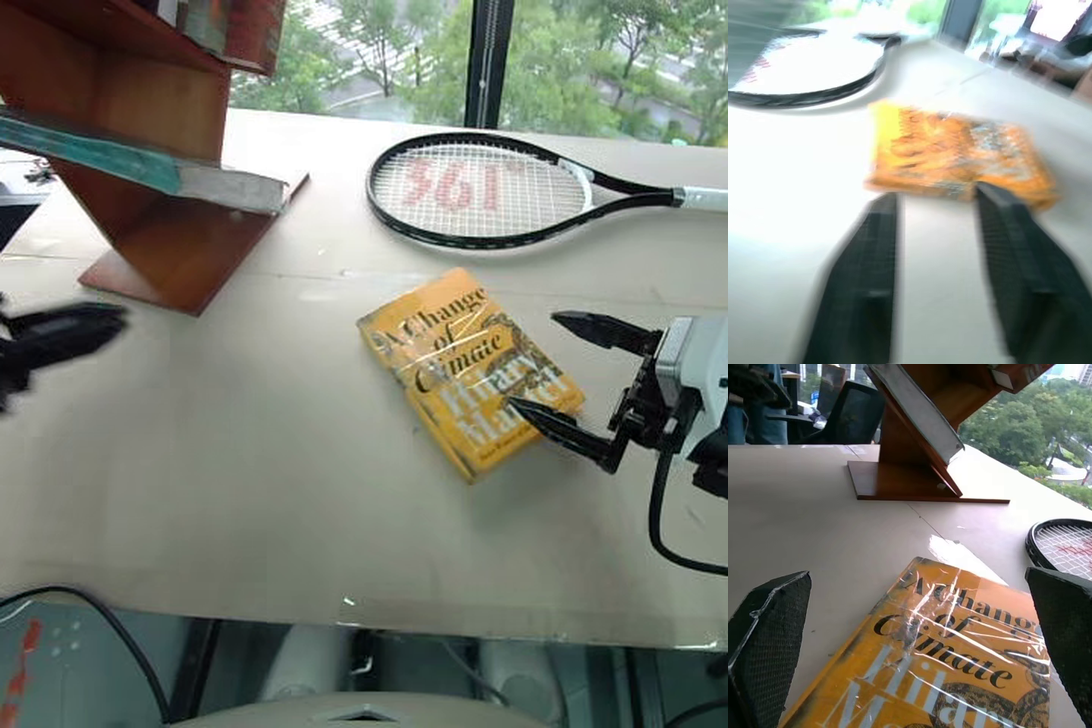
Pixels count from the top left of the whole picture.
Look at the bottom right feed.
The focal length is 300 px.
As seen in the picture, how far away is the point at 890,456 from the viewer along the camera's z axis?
585mm

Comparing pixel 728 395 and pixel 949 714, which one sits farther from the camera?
pixel 728 395

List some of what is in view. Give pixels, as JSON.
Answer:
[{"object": "office chair", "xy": [853, 409]}]

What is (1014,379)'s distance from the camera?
1.232 ft

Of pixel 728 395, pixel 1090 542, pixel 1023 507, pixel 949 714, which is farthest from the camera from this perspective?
pixel 1023 507

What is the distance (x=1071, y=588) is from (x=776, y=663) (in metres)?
0.077

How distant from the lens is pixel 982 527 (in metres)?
0.449

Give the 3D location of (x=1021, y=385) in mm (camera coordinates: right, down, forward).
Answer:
(140, -202, 382)

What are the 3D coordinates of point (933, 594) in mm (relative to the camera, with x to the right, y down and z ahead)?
(21, 44, 274)

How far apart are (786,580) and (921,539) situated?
1.043 ft

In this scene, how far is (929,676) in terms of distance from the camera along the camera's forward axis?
7.92 inches

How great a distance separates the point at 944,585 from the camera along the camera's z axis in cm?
28.6

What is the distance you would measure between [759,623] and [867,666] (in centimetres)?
15.1

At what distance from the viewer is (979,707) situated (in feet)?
0.619

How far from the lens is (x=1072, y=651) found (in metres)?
0.079

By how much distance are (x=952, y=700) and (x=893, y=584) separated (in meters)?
0.120

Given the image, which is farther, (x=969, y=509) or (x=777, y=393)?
(x=969, y=509)

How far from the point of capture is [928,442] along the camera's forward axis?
0.434m
